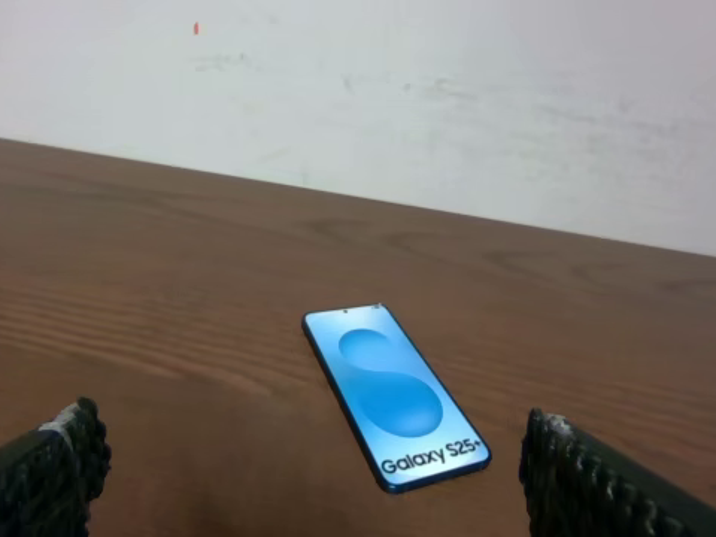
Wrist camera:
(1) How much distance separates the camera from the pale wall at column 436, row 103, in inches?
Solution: 21.9 inches
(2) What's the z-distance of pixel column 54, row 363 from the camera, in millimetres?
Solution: 300 millimetres
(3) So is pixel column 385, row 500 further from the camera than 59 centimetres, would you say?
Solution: No
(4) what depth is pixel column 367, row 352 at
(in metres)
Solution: 0.356 metres
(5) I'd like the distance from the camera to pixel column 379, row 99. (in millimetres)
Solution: 554 millimetres
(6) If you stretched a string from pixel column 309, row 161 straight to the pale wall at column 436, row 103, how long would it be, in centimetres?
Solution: 16.2 centimetres
